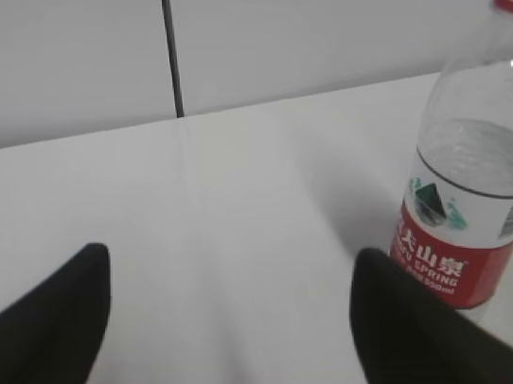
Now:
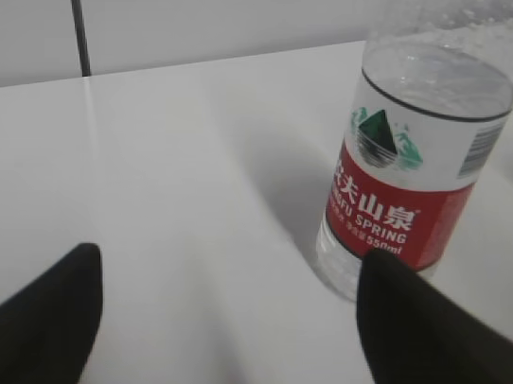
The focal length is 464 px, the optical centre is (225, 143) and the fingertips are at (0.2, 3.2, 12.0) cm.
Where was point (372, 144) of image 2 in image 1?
[426, 208]
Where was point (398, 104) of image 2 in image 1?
[445, 181]
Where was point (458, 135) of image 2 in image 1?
[495, 208]
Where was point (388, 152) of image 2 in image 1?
[439, 216]
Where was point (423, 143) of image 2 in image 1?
[467, 212]
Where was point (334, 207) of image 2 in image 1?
[397, 251]
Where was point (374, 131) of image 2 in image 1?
[427, 198]
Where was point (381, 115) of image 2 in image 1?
[432, 187]
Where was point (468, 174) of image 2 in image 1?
[508, 235]
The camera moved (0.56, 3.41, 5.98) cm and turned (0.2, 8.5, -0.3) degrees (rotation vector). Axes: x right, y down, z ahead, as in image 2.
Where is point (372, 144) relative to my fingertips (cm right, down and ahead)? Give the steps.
Same point in image 1: (426, 208)
Lens distortion: small
With the camera's turn undone = (426, 208) rotated by (-0.2, -8.5, 0.3) degrees = (348, 207)
Shift in y = 207 − 144 = 63 px
Pixels from centre = 207 − 143 = 64 px
Depth = (focal length × move down − pixels from centre × move ahead) / shift = (464 × 3.41 − 64 × 5.98) / 63 = (1582.24 − 382.72) / 63 = 1199.52 / 63 = 19.0 cm
Right of the camera = (x − centre x) × depth / focal length = (372 − 225) × 19.0 / 464 = 6.0 cm
Down from the camera = (y − centre y) × depth / focal length = (144 − 143) × 19.0 / 464 = 0.0 cm
Offset = (right, down, depth) − fingertips = (6.0, 0.0, 19.0) − (0.2, 3.2, 12.0) = (5.8, -3.2, 7.0) cm
If I closed now, would that point be between the fingertips? no
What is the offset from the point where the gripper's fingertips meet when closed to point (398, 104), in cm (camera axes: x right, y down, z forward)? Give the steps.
Same point in image 1: (445, 181)
Lens distortion: small
With the camera's turn undone = (445, 181) rotated by (-0.2, -8.5, 0.3) degrees = (366, 181)
Shift in y = 181 − 104 = 77 px
Pixels from centre = 181 − 143 = 38 px
Depth = (focal length × move down − pixels from centre × move ahead) / shift = (464 × 3.41 − 38 × 5.98) / 77 = (1582.24 − 227.24) / 77 = 1355 / 77 = 17.6 cm
Right of the camera = (x − centre x) × depth / focal length = (398 − 225) × 17.6 / 464 = 6.6 cm
Down from the camera = (y − centre y) × depth / focal length = (104 − 143) × 17.6 / 464 = -1.5 cm
Offset = (right, down, depth) − fingertips = (6.6, -1.5, 17.6) − (0.2, 3.2, 12.0) = (6.4, -4.7, 5.6) cm
If I closed now, would that point be between the fingertips? no
